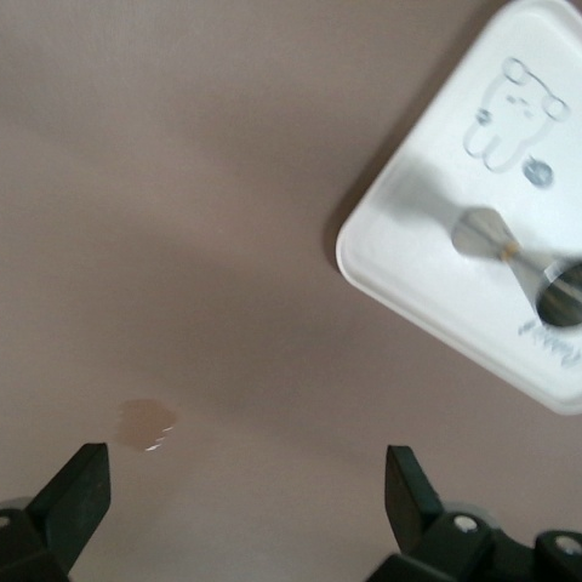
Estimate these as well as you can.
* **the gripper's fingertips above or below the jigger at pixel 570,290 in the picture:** below
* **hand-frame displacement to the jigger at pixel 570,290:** right 171 mm, then up 57 mm, then forward 97 mm
